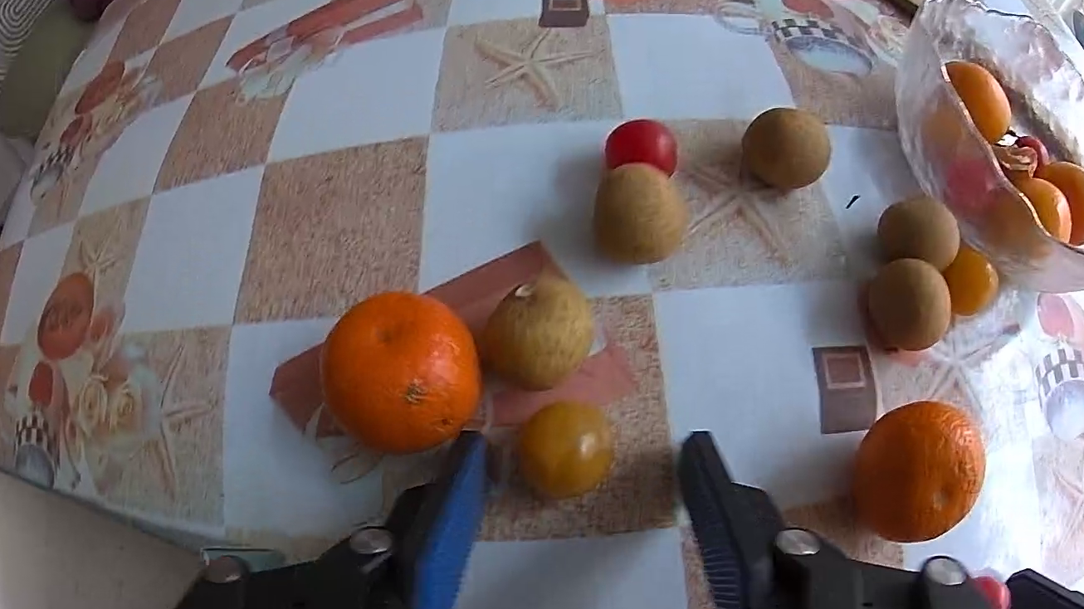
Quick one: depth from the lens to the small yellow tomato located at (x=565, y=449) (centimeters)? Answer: 10.9
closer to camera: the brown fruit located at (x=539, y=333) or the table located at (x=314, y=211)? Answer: brown fruit
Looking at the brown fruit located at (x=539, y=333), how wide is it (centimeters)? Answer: 2.8
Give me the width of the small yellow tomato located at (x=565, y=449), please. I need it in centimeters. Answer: 2.2
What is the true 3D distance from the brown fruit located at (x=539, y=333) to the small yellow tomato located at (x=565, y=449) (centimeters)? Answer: 2.6
